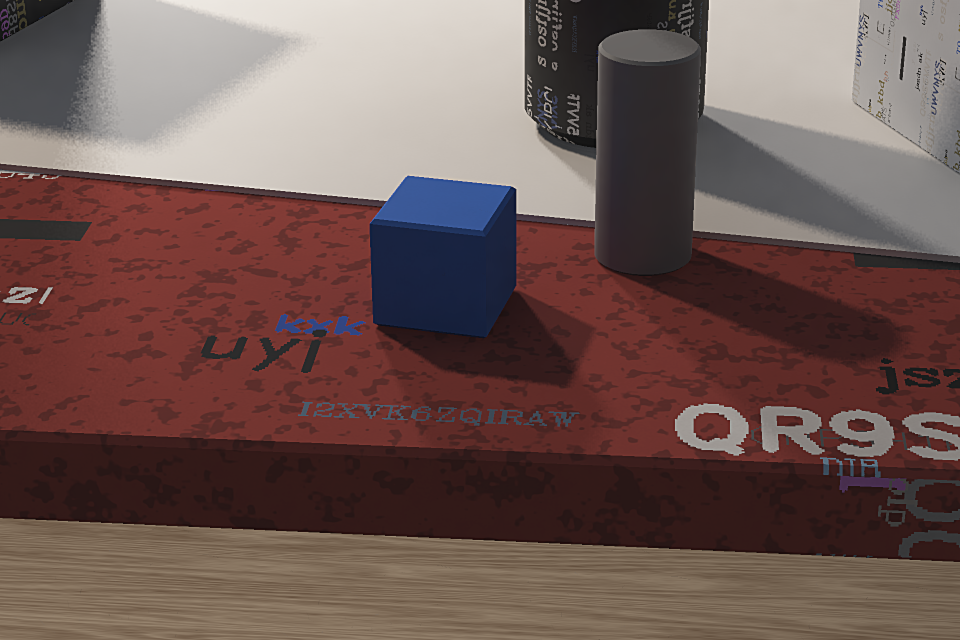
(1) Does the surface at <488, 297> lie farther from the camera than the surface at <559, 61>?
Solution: No
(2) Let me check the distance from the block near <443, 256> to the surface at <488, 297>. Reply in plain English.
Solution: Best guess: 18 mm.
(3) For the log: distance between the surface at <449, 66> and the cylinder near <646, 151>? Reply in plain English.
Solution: Looks like 192 mm.
